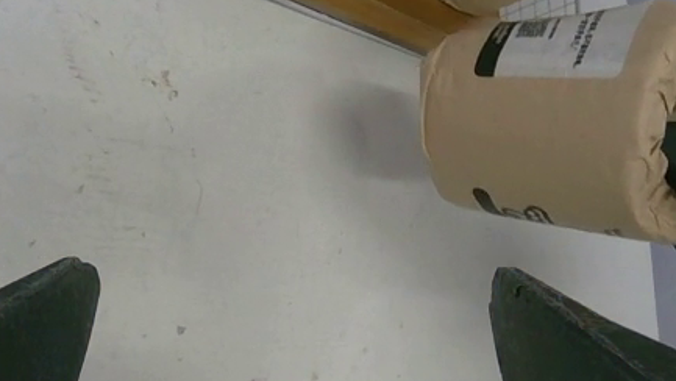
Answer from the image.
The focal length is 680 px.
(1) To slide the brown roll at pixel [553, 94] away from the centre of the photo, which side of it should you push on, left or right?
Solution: Left
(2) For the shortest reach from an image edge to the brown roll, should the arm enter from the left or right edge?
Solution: Right
